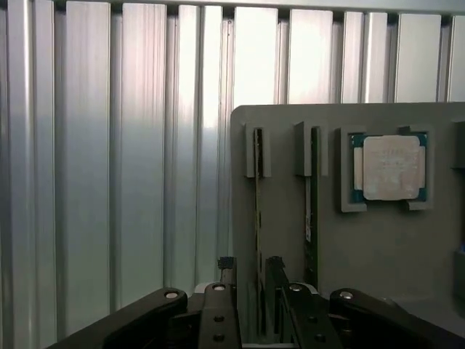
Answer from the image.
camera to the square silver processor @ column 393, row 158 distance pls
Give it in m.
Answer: Close to 0.187 m.
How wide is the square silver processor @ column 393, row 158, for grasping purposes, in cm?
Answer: Approximately 4.1 cm.
